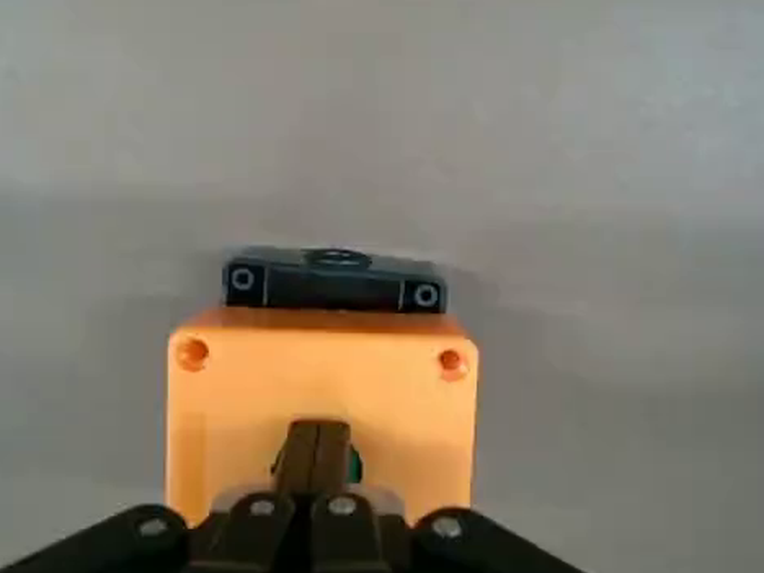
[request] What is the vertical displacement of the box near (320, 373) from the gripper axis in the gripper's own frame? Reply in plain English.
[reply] It's 19 millimetres up.
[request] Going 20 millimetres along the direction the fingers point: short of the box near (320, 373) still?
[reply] No.
